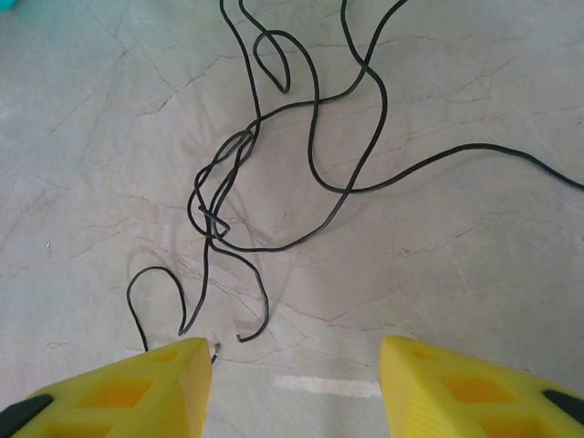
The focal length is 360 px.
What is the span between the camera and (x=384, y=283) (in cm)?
13.9

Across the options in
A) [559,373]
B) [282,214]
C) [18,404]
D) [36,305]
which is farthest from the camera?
[36,305]

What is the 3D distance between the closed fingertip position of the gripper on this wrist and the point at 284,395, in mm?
83

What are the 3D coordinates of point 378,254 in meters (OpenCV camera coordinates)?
(0.036, 0.013, 0.141)

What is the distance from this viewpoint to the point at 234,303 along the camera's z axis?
0.585 feet

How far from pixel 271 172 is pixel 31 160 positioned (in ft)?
0.773

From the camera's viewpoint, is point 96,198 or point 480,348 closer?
point 480,348

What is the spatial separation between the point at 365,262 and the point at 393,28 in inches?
3.61

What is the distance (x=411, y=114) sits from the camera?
0.441 feet

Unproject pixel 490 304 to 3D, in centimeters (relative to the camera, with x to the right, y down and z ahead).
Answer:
(6.9, 2.8, 12.1)

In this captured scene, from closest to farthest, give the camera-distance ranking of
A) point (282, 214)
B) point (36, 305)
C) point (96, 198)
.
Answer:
point (282, 214) → point (96, 198) → point (36, 305)

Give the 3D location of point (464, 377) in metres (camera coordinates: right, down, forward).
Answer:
(0.035, 0.031, 0.071)

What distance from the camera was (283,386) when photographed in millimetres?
163

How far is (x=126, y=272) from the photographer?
0.731 feet

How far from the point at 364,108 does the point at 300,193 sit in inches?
1.75

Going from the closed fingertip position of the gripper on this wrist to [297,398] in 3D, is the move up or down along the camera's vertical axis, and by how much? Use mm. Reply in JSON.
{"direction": "down", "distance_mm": 44}

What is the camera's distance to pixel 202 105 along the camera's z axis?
19.0 cm

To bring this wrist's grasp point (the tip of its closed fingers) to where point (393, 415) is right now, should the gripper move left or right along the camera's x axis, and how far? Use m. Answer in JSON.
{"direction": "right", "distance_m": 0.023}

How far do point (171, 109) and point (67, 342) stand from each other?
0.187 m

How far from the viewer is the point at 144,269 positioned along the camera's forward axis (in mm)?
209

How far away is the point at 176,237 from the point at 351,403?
0.122 metres

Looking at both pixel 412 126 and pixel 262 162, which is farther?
pixel 262 162

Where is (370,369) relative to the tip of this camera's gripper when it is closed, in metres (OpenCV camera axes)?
(0.031, 0.024, 0.049)

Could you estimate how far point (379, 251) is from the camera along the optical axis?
141mm

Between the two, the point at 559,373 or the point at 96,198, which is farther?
the point at 96,198

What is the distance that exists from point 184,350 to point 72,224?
0.720ft

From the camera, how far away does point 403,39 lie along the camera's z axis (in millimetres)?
136
